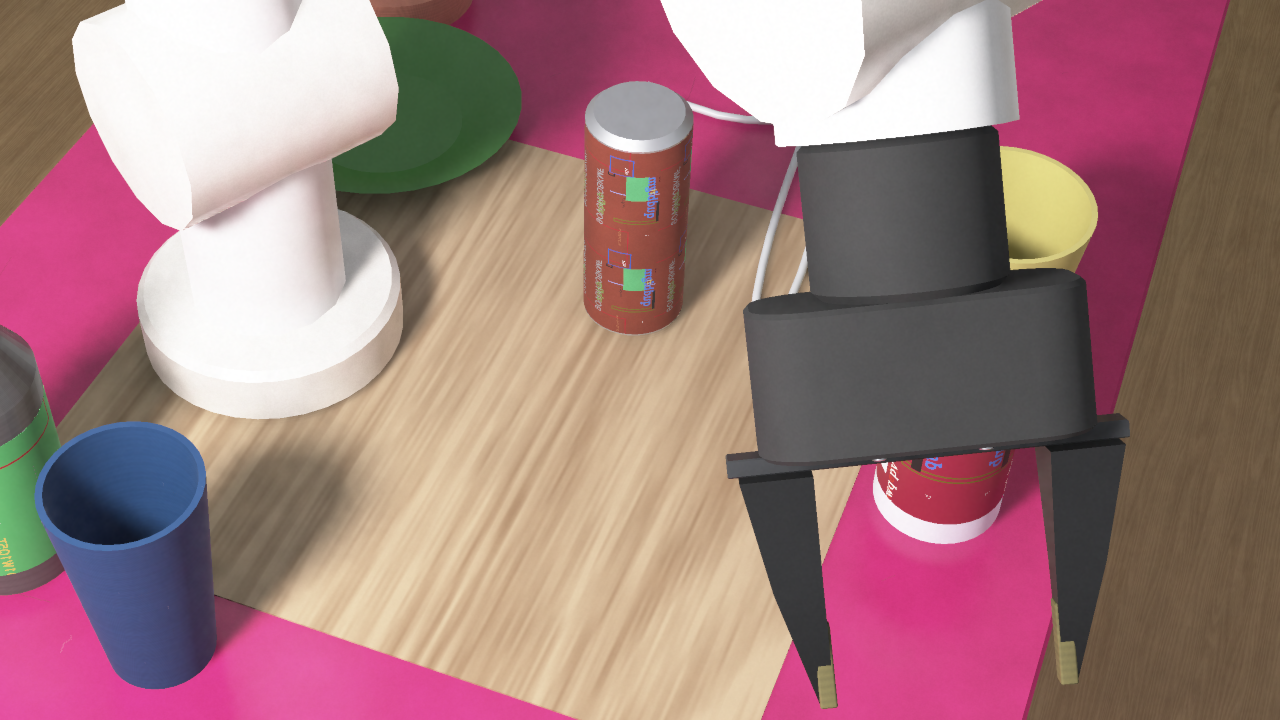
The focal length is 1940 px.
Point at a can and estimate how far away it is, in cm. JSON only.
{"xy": [636, 206], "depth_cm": 95.1}
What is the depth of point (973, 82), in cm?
59.0
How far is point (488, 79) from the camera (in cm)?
114.4
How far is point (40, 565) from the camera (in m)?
0.892
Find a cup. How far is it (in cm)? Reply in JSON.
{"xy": [145, 578], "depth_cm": 79.5}
